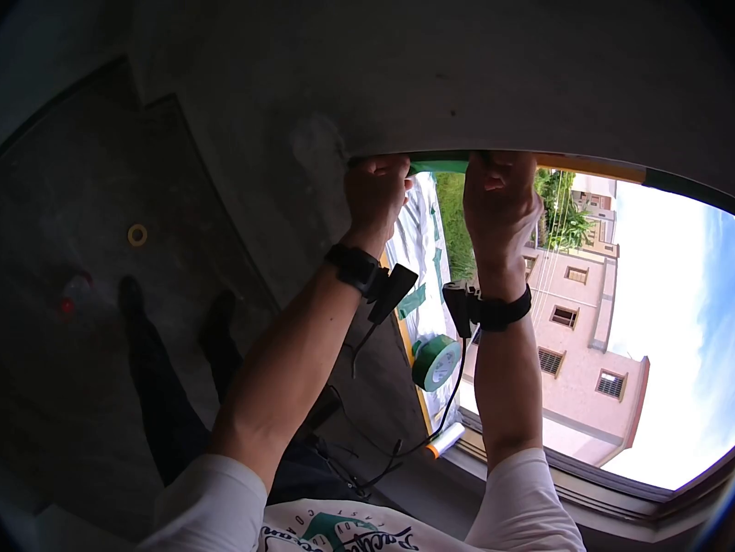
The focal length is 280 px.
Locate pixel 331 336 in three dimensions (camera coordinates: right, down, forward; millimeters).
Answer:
(-35, 59, 272)

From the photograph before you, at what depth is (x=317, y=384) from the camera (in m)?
0.270

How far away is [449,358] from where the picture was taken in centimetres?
61.2

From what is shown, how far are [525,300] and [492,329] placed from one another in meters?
0.049

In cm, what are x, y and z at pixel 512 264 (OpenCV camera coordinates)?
(15.2, -1.2, 26.8)

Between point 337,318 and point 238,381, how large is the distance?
0.114m

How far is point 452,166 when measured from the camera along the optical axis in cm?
34.6

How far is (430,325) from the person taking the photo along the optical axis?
1.874 ft

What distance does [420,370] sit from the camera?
564 mm

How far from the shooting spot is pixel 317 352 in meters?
0.261

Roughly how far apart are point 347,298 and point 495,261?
0.510ft

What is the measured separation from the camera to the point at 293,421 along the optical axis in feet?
0.812

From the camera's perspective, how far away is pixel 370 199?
301mm

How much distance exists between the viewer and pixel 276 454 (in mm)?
224

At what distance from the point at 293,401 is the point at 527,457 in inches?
10.49

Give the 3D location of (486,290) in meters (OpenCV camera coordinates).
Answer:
(0.129, 0.016, 0.286)
